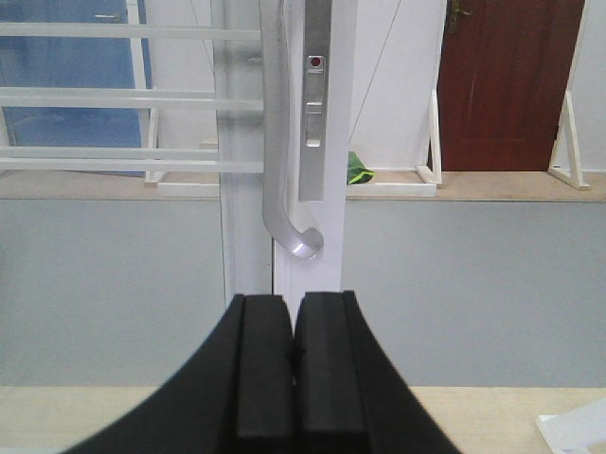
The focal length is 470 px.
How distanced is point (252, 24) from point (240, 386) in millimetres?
430

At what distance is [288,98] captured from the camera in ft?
1.440

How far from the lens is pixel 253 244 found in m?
0.540

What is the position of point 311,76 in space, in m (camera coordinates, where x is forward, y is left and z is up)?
(0.469, -0.019, 0.132)

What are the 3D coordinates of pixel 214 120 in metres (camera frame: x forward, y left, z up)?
(0.492, 0.083, 0.092)

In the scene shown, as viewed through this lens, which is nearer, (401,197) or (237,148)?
(237,148)

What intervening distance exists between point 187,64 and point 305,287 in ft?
0.927

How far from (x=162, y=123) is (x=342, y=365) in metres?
0.458

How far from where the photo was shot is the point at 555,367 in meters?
1.435

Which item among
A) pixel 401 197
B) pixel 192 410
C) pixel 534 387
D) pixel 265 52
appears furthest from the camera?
pixel 401 197

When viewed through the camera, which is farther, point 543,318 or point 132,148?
point 543,318

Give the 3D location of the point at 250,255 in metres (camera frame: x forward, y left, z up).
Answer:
(0.547, 0.050, -0.056)

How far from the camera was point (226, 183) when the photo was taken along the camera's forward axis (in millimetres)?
515

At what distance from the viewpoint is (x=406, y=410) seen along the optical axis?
2.95 inches

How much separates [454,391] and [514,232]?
50.03 inches

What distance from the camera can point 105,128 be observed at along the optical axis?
0.523 meters

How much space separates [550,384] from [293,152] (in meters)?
1.280

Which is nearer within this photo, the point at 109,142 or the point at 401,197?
the point at 109,142

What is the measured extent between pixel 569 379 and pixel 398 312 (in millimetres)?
542

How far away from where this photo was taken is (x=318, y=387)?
0.262 ft

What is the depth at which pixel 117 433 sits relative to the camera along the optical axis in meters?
0.066

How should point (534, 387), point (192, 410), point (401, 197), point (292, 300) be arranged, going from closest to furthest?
point (192, 410) < point (292, 300) < point (534, 387) < point (401, 197)

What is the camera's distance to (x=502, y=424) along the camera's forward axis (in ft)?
3.975
